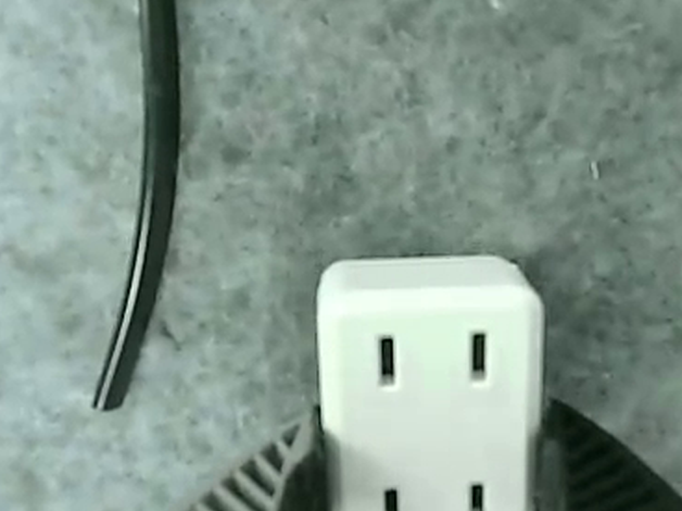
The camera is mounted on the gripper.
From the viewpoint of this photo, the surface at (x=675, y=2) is 11 centimeters away.
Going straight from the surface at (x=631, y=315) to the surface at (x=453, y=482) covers 4 centimeters.
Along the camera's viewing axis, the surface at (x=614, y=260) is 12 centimeters out.
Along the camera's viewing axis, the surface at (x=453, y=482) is 11 centimeters out.
